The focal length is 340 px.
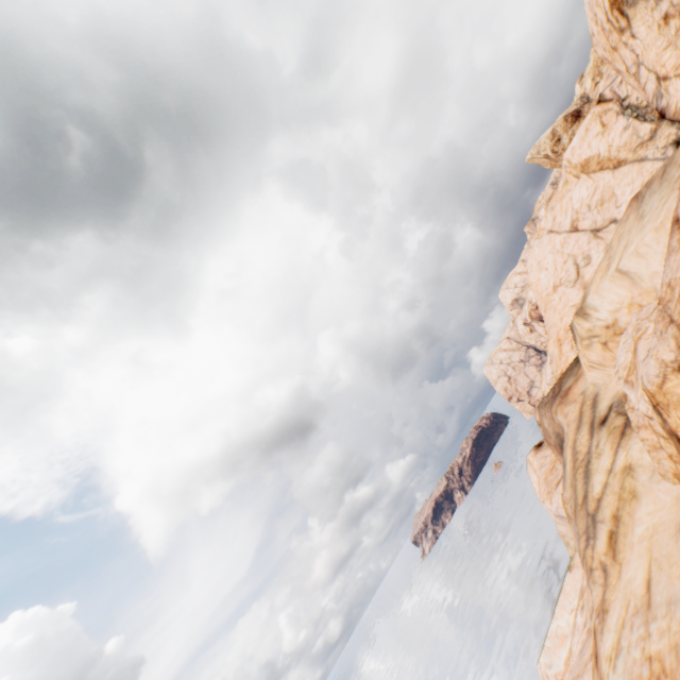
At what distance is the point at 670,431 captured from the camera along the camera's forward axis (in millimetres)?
6090

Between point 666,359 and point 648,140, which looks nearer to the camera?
point 666,359

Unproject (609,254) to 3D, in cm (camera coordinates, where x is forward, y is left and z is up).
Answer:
(848, -672, 213)

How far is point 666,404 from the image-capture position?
5.97 meters

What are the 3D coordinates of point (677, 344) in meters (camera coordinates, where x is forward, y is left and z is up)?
(5.58, -5.53, -0.08)

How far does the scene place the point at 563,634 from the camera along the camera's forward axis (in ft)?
49.5

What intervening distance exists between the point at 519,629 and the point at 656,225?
7864 cm

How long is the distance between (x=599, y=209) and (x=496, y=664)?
77.3 meters

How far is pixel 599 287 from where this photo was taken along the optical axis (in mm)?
8195

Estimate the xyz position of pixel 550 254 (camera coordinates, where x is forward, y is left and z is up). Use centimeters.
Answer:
(2167, -1344, 545)

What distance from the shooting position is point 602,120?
16016 mm

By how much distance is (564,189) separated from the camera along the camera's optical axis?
2075 cm

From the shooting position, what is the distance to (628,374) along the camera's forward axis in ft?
25.6

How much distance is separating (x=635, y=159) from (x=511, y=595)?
275 ft

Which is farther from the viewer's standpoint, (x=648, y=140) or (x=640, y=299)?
(x=648, y=140)

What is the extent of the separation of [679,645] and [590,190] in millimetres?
20403

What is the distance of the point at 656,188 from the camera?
7363 millimetres

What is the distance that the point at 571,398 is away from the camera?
12.0 m

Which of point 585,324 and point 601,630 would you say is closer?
point 601,630

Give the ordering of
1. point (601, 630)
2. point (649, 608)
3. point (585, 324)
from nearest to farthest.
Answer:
point (649, 608), point (601, 630), point (585, 324)

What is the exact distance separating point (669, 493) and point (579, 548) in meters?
3.30

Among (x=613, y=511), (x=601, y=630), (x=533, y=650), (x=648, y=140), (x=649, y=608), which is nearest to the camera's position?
(x=649, y=608)

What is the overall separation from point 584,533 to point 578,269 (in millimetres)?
16104
